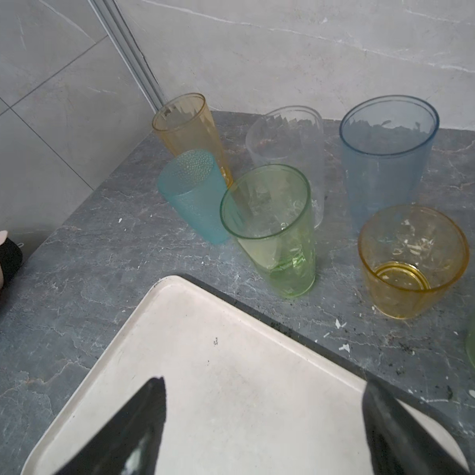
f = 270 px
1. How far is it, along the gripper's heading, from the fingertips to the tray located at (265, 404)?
Still 110 mm.
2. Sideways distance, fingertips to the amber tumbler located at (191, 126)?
103 mm left, approximately.
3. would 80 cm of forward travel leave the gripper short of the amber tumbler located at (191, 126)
no
